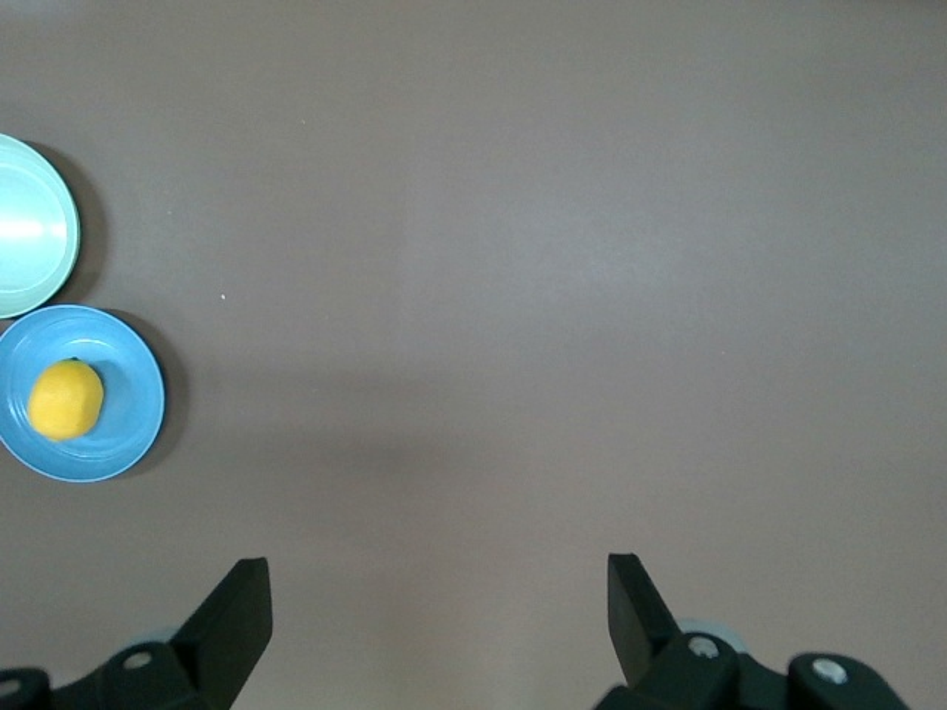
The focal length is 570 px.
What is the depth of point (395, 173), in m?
0.616
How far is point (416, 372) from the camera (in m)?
0.640
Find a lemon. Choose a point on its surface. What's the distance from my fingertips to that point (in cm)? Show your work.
Where the fingertips would meet: at (439, 565), depth ~ 16.4 cm
Lemon: at (67, 401), depth ~ 58.5 cm
Ahead = object depth - fingertip depth = 58.5 - 16.4 = 42.1 cm
Right of the fingertips ~ -41.2 cm
Down from the fingertips ~ -1.4 cm
Straight-line distance = sqrt(ahead**2 + right**2 + down**2) = sqrt(42.1**2 + (-41.2)**2 + (-1.4)**2) = 58.9 cm
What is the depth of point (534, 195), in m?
0.617
